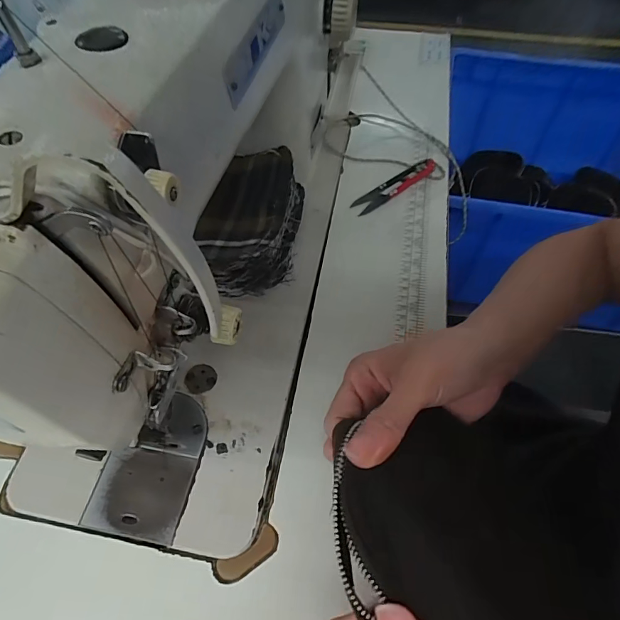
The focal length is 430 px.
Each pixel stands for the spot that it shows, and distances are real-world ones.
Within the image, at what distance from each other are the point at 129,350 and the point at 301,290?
0.717 ft

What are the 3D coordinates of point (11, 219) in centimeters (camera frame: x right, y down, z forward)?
(-8.6, -2.6, 12.3)

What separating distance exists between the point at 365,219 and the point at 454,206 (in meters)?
0.138

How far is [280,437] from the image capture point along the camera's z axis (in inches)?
12.23

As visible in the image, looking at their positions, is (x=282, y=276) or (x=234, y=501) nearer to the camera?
(x=234, y=501)

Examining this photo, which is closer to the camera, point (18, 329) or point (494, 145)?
point (18, 329)

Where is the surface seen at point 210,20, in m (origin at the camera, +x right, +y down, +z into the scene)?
(-0.048, -0.139, 0.205)

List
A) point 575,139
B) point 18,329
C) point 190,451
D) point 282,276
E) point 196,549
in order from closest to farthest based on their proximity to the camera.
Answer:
point 18,329
point 196,549
point 190,451
point 282,276
point 575,139

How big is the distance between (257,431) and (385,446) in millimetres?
132

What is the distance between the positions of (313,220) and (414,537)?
292mm

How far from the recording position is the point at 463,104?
2.385 ft

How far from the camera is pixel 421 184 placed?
443 mm

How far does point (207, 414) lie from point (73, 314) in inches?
7.63

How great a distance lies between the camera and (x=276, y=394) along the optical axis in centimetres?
32.6

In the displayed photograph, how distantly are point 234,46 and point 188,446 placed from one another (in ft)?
0.829

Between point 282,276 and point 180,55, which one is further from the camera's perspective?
point 282,276

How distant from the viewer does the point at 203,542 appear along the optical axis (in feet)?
0.893

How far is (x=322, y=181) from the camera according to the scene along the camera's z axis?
456 mm

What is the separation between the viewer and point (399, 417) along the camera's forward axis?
21.4 cm

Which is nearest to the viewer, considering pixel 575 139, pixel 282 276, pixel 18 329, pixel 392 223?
pixel 18 329

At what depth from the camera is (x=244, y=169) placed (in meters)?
0.370

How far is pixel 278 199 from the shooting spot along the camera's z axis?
0.340 meters

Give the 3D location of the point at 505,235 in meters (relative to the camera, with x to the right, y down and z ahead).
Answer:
(0.241, -0.092, 0.528)
